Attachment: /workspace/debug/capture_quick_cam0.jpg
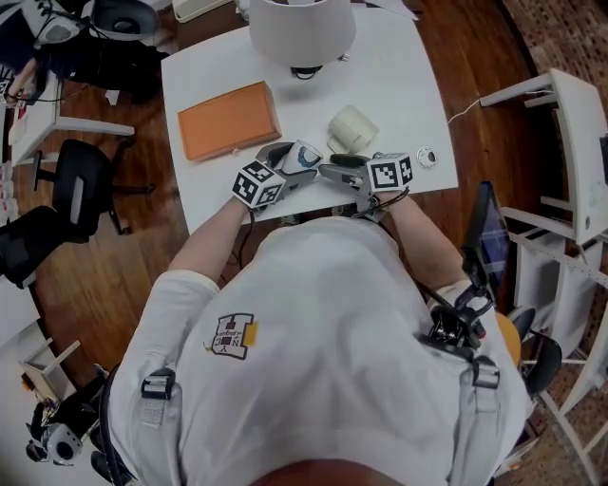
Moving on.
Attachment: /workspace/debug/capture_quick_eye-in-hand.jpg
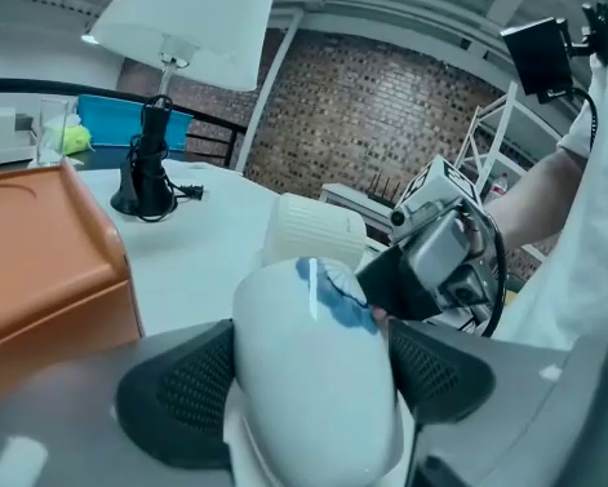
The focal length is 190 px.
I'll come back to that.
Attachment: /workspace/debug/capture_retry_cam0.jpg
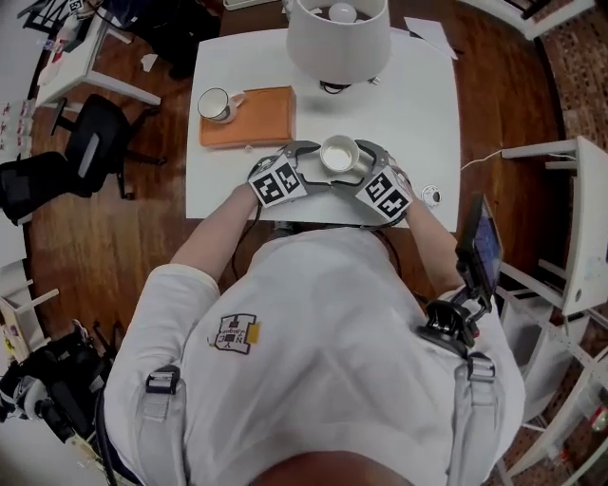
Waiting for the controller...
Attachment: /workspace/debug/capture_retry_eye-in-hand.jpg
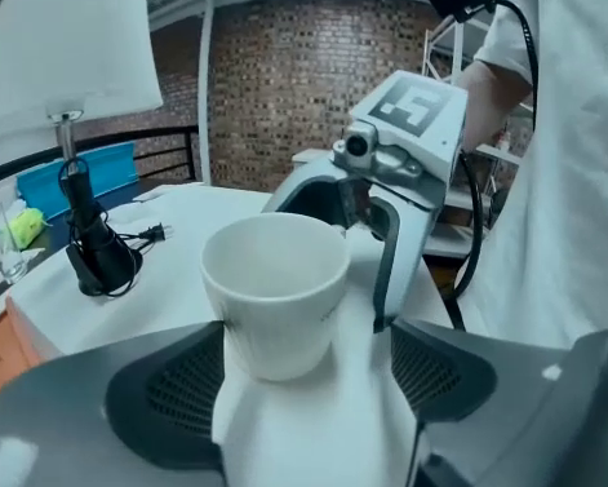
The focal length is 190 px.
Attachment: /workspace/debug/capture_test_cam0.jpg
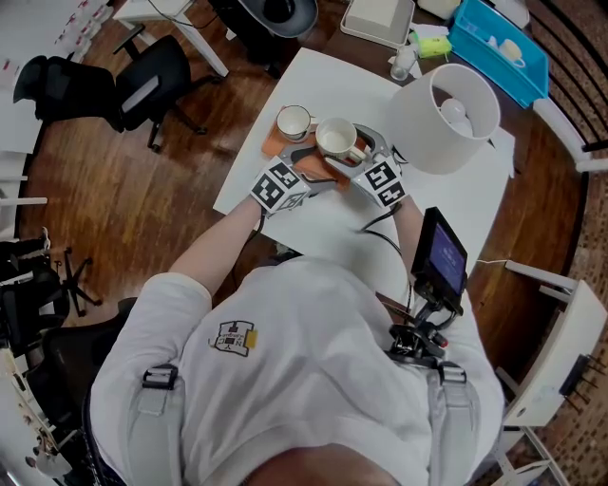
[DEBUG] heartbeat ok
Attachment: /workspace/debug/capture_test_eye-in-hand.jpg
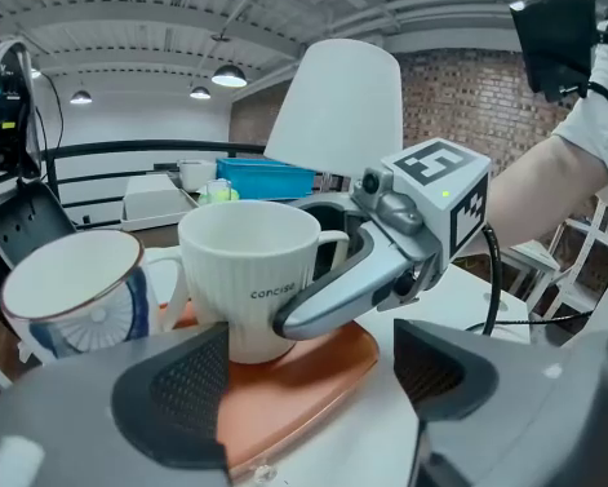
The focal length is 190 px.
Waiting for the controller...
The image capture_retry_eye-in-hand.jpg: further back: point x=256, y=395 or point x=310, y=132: Point x=310, y=132
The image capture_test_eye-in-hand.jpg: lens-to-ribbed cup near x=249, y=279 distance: 0.1 meters
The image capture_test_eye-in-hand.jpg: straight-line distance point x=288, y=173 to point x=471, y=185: 0.8 meters
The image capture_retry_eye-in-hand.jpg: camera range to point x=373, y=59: 1.2 meters
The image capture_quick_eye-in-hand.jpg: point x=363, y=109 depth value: 1.6 meters
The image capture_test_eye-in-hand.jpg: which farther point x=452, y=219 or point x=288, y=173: Point x=288, y=173
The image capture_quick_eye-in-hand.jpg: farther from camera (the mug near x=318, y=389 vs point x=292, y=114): Point x=292, y=114
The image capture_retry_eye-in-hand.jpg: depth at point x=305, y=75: 1.4 meters
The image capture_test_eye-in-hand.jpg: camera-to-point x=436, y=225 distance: 0.1 meters
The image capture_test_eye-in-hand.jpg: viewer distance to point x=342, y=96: 0.2 meters
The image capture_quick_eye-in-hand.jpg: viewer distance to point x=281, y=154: 2.1 meters
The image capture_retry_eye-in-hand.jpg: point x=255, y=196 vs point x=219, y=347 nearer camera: Point x=219, y=347
